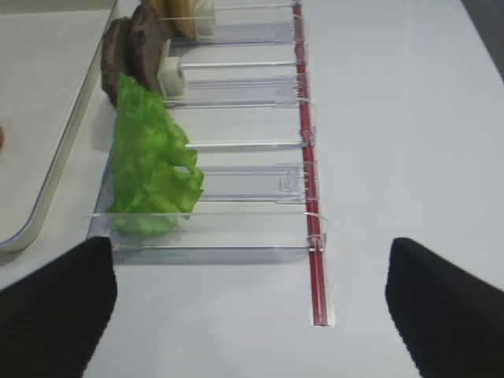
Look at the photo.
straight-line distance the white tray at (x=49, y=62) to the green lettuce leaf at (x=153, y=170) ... 27 centimeters
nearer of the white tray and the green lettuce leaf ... the green lettuce leaf
